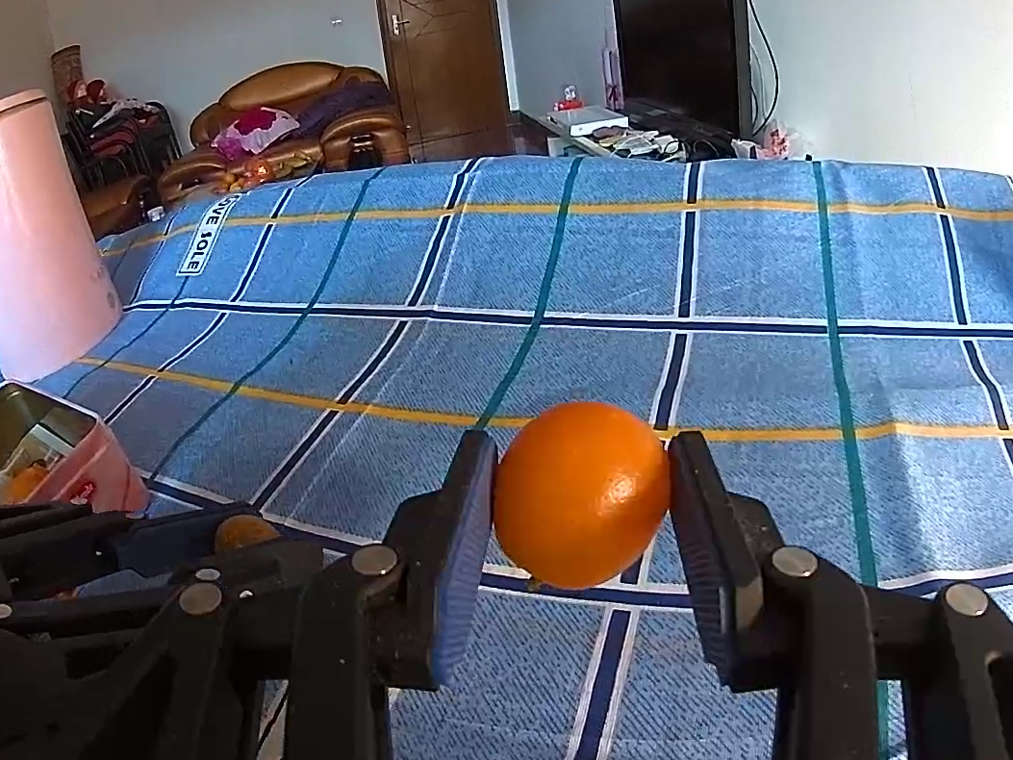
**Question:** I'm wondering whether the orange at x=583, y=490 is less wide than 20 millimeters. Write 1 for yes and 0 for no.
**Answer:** 0

